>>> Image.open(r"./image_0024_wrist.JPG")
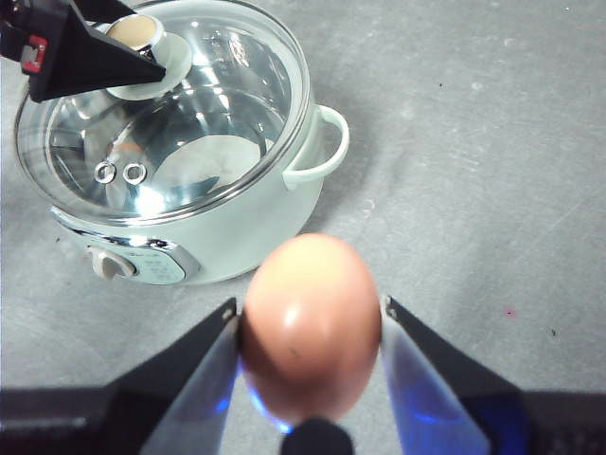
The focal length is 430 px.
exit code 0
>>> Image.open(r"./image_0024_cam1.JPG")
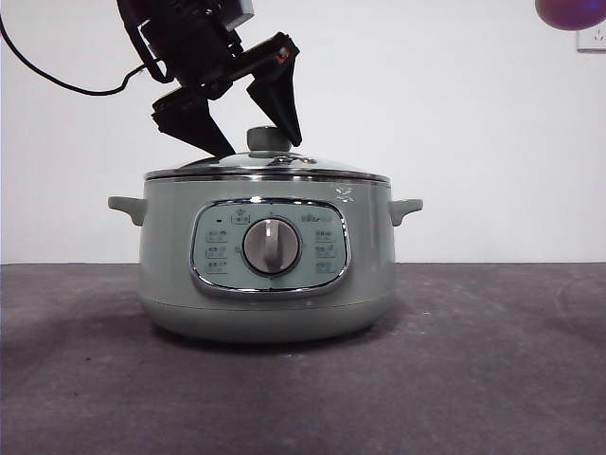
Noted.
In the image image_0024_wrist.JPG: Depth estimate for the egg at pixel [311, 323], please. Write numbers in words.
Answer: One hundred nine millimetres.
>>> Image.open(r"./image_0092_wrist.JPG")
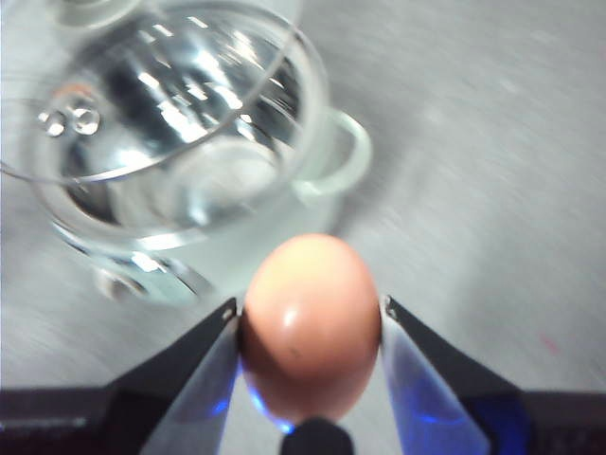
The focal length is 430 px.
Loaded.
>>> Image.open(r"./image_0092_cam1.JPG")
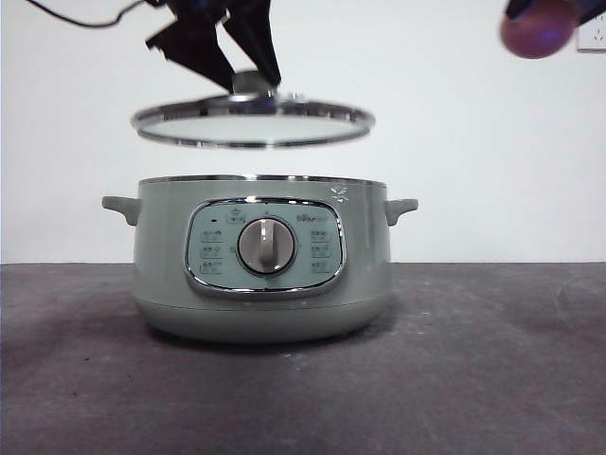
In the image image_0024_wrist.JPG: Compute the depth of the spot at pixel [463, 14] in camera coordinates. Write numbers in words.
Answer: Five hundred fifty-nine millimetres.
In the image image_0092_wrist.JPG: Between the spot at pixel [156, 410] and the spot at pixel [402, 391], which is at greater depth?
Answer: The spot at pixel [402, 391].
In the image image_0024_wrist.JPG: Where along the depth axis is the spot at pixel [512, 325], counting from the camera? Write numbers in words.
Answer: Three hundred sixty-eight millimetres.
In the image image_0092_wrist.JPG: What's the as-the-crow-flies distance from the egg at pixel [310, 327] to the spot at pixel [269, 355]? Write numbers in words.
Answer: Thirteen millimetres.
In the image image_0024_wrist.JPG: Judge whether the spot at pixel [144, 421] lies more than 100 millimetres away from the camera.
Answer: No.
